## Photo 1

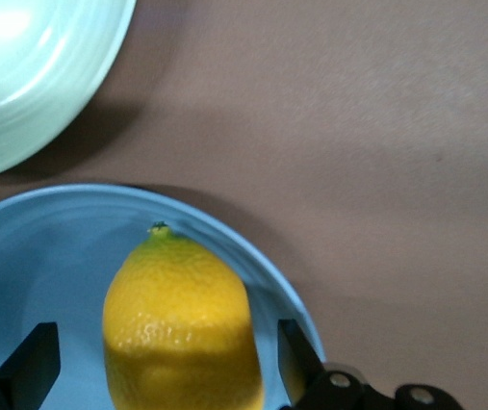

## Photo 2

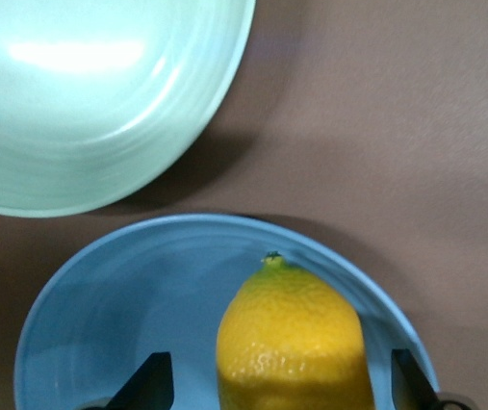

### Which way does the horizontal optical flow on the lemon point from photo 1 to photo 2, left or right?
Right

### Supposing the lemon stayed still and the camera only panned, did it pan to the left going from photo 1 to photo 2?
Yes

